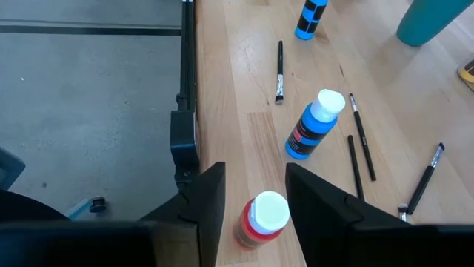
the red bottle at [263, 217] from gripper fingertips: 0.066 m.
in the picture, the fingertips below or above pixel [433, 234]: Above.
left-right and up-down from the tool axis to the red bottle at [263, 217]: 0.008 m to the right; 0.055 m down.
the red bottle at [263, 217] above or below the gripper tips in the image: Below.
